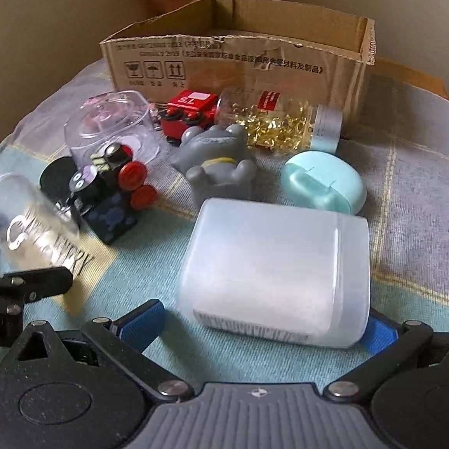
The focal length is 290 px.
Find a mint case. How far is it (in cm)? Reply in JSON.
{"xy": [323, 184], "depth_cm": 17.7}
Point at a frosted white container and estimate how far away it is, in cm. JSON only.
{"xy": [273, 269], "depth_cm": 12.6}
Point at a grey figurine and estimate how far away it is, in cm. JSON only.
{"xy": [214, 161], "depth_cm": 16.7}
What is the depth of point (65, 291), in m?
0.15
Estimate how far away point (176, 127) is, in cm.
21.4
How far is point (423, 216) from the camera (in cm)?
19.2
